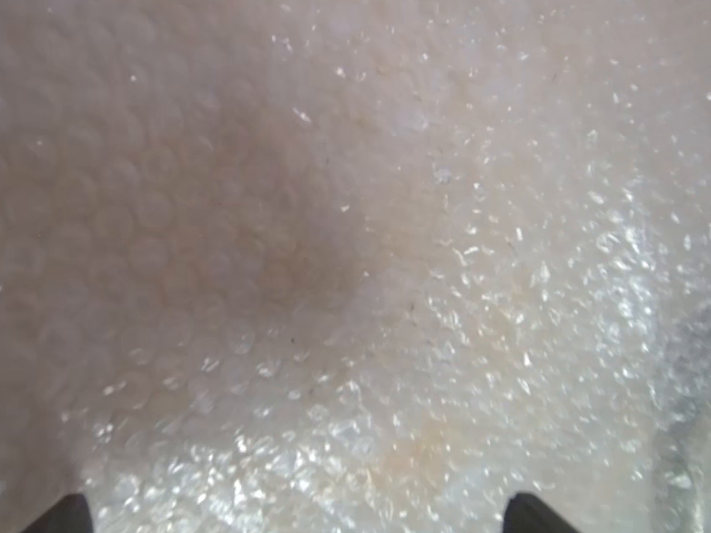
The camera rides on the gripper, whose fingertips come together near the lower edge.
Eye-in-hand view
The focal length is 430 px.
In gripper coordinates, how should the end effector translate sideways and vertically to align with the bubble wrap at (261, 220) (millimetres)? left 9 millimetres, up 46 millimetres
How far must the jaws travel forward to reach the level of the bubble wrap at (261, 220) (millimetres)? about 55 millimetres
